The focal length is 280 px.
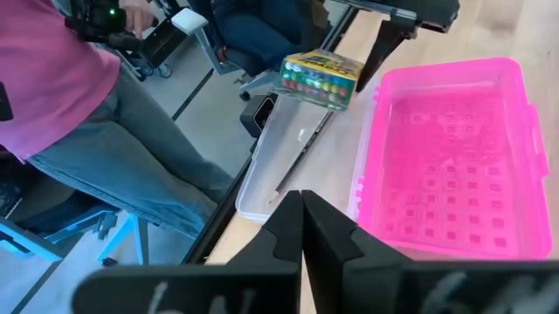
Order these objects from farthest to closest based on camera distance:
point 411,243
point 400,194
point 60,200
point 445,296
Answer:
point 60,200, point 400,194, point 411,243, point 445,296

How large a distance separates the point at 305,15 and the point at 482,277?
304mm

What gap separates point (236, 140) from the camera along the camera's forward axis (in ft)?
5.544

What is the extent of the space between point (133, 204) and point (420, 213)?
800 millimetres

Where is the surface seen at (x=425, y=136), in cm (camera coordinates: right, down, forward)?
(16.3, -2.2, 30.9)

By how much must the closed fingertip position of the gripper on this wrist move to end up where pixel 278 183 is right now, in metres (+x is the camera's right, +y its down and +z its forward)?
(-0.009, 0.015, 0.248)

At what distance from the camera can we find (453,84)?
33.1 centimetres

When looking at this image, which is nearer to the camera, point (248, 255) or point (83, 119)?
point (248, 255)

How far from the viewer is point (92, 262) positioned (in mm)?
1570

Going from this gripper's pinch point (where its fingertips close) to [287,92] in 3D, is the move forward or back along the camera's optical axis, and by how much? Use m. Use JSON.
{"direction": "forward", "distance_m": 0.157}

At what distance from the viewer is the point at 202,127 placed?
6.270 feet

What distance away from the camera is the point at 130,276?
3.4 centimetres

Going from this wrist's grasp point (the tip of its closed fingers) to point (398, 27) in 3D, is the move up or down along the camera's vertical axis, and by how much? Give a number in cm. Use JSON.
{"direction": "up", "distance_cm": 13.7}

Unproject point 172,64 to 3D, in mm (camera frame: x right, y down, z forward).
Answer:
(-1008, -895, 2720)

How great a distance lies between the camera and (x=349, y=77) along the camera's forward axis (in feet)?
0.821

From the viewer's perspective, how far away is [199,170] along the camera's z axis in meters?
1.015

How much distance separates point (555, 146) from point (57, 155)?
0.838 meters

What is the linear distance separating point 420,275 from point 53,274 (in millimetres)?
2194

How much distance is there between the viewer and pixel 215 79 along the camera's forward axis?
7.263 feet

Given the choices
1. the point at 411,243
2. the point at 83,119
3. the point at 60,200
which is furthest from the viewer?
the point at 60,200

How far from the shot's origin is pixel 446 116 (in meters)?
0.312

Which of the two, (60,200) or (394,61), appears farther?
(60,200)

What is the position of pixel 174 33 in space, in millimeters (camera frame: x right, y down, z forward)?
(-911, -1094, 2495)

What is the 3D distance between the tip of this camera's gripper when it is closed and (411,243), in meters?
0.191

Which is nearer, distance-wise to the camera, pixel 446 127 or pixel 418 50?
pixel 446 127

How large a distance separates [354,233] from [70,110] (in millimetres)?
719

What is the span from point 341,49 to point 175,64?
257.1 cm
